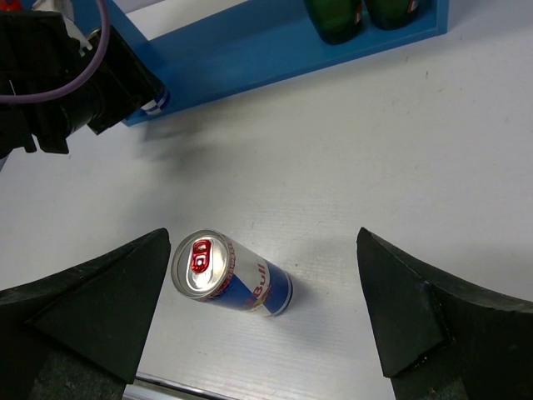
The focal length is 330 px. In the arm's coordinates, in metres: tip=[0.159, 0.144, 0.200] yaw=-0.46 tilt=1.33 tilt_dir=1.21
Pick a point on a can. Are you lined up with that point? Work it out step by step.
Can: pixel (215, 271)
Where the gripper would land if it went straight down: (351, 298)
Gap right in the picture ≈ -0.067 m
Gap up in the picture ≈ 0.005 m
Picture right, in the arm's axes = (cos(yaw), sin(yaw)) = (cos(-0.46), sin(-0.46)) = (0.896, -0.444)
Picture up, in the arm's axes = (-sin(yaw), cos(yaw)) = (0.444, 0.896)
Move = gap right × picture right + gap up × picture up = -0.067 × (0.896, -0.444) + 0.005 × (0.444, 0.896) = (-0.058, 0.034) m
Goal = tip + move = (0.159, 0.144) + (-0.058, 0.034) = (0.101, 0.178) m
Length of the move = √((-0.058)² + 0.034²) = 0.067 m
Lined up (within 0.02 m)? 0.067 ≥ 0.02, so no
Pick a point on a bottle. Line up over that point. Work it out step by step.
Bottle: pixel (336, 18)
Where the gripper would land if it went straight down: (351, 298)
Gap right in the picture ≈ 0.024 m (as if seen from straight overhead; perspective puts the point's pixel left of the landing spot)
Gap up in the picture ≈ 0.329 m
Picture right, in the arm's axes = (cos(yaw), sin(yaw)) = (cos(-0.46), sin(-0.46)) = (0.896, -0.444)
Picture up, in the arm's axes = (-sin(yaw), cos(yaw)) = (0.444, 0.896)
Move = gap right × picture right + gap up × picture up = 0.024 × (0.896, -0.444) + 0.329 × (0.444, 0.896) = (0.168, 0.284) m
Goal = tip + move = (0.159, 0.144) + (0.168, 0.284) = (0.327, 0.428) m
Length of the move = √(0.168² + 0.284²) = 0.330 m
Lined up before the move (within 0.02 m)? 0.330 ≥ 0.02, so no
